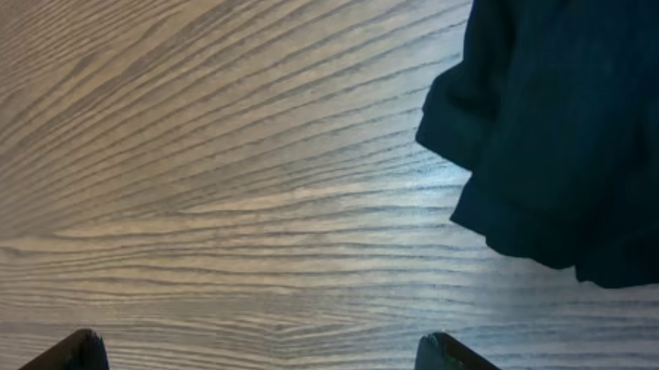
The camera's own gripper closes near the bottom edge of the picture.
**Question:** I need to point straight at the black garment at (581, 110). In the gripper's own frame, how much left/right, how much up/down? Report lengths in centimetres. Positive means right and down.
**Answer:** 11.0, -2.6

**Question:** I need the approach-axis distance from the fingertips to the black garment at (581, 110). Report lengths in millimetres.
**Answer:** 87

